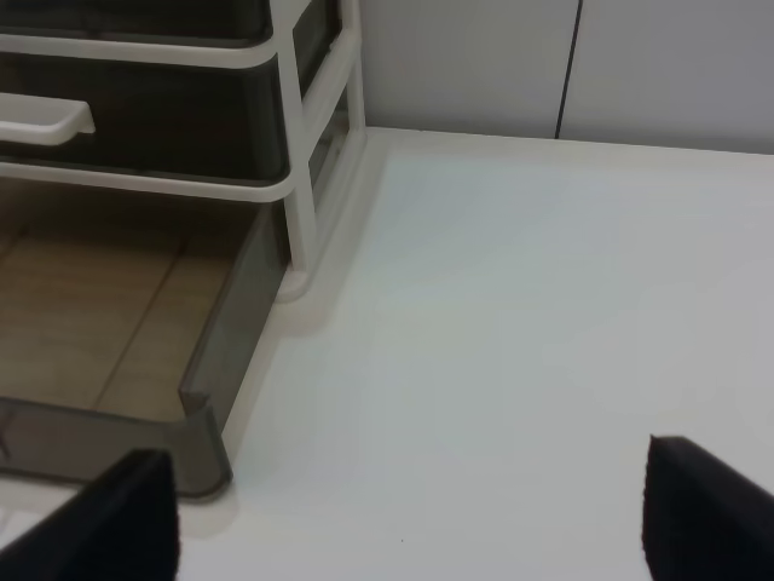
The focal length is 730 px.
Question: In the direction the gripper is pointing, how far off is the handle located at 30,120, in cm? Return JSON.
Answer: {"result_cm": 33.9}

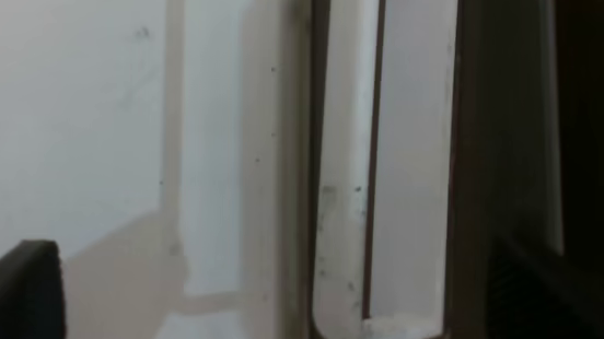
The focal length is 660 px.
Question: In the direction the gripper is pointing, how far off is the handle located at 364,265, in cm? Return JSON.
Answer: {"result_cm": 1.9}

